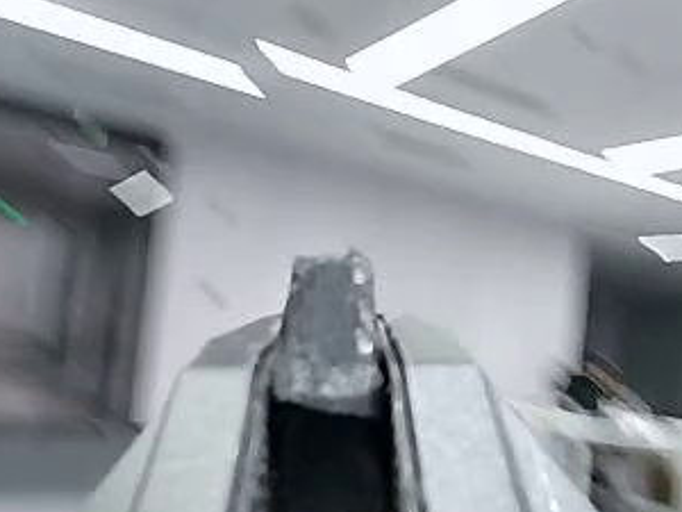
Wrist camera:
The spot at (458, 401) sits 67 millimeters from the camera.
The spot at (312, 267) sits 93 millimeters from the camera.
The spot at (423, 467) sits 61 millimeters from the camera.
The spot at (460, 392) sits 68 millimeters from the camera.
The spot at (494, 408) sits 66 millimeters from the camera.
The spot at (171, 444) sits 65 millimeters from the camera.
